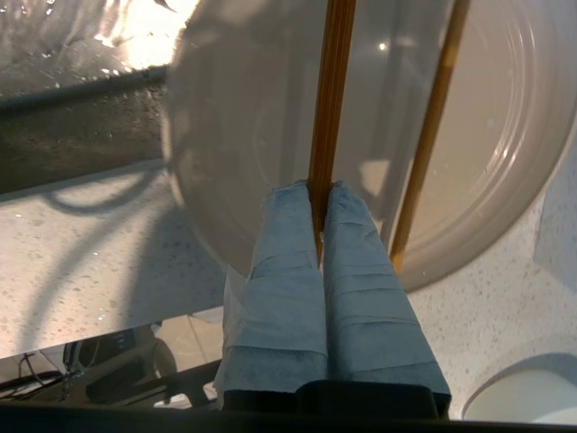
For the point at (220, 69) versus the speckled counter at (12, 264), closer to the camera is the point at (220, 69).
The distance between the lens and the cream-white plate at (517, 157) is 22 cm.
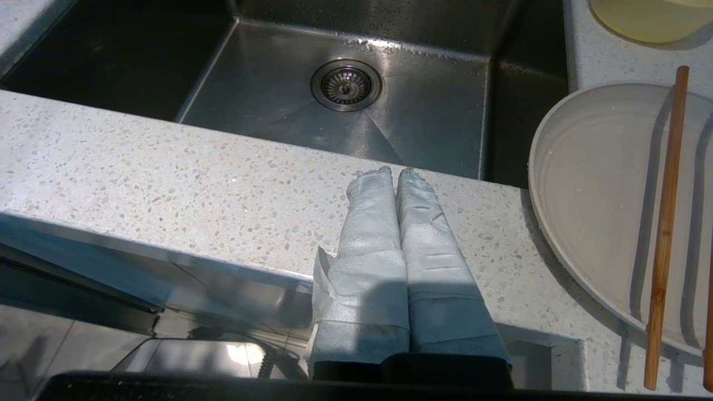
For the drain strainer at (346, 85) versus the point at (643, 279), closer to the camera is the point at (643, 279).
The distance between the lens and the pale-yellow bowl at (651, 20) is 30 cm.
